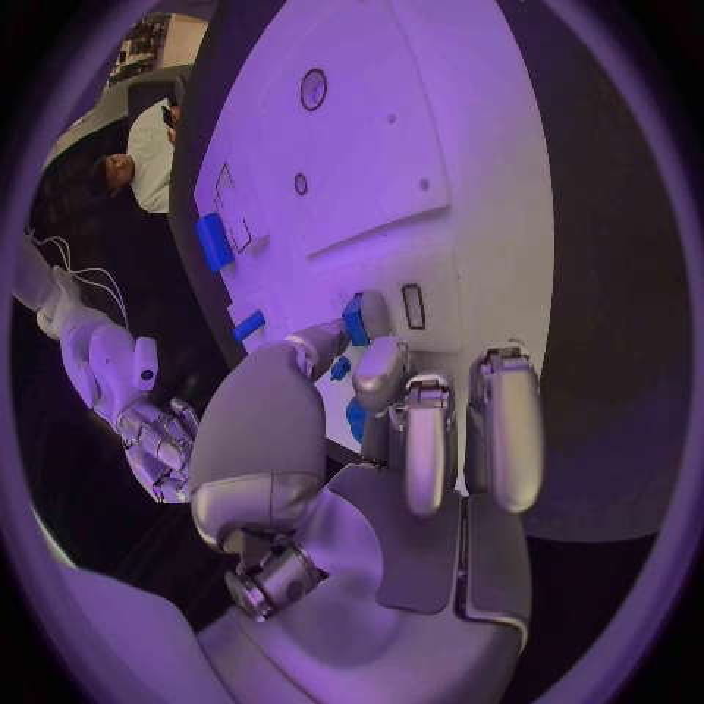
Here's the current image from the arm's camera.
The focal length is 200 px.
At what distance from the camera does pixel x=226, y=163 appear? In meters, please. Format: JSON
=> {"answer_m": 0.125}
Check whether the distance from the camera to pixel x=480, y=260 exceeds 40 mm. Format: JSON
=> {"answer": true}
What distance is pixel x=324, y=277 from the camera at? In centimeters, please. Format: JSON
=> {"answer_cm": 14.8}
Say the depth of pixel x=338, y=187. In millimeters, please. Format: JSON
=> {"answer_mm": 104}
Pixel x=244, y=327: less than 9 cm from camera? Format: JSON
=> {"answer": false}
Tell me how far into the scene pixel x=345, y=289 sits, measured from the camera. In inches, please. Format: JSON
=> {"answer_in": 5.5}
